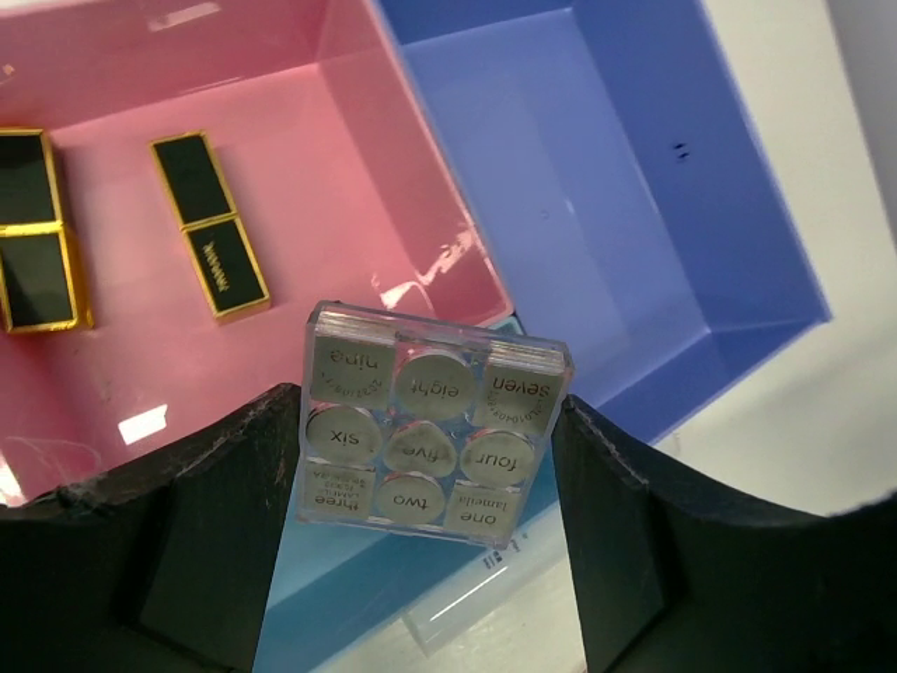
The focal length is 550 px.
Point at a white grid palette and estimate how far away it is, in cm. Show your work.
Pixel: (437, 368)
Opposite edges: (302, 408), (546, 444)
Size in pixels = √((546 - 302)² + (444 - 408)²) = 247 px
True size ≈ 6.3 cm
Distance from the camera = focal length × true size / size in pixels = 550 × 6.3 / 247 = 14.0 cm
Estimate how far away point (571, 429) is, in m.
0.127
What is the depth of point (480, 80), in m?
0.298
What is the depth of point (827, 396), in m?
0.379
